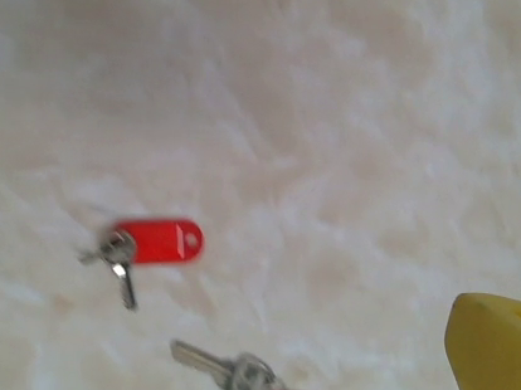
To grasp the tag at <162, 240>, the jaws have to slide left.
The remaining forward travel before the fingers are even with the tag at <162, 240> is 13.1 cm.
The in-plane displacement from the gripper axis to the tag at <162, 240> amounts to 1.9 cm to the left and 8.6 cm down.
